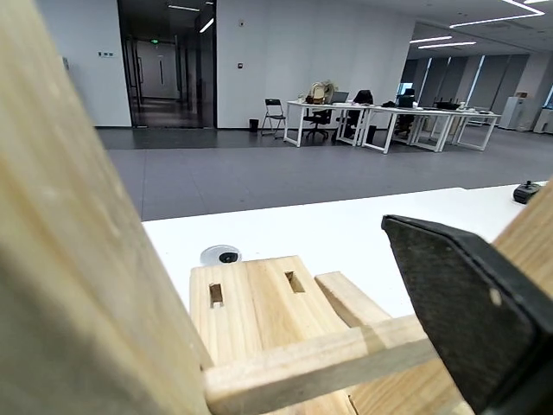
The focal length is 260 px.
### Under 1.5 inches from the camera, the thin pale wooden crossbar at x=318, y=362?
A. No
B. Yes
A. No

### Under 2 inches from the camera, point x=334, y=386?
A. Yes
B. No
B. No

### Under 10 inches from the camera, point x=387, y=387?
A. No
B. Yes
B. Yes

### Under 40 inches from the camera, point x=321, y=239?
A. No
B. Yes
B. Yes

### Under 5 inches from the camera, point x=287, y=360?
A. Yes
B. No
A. Yes

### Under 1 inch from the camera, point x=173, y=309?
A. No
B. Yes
A. No

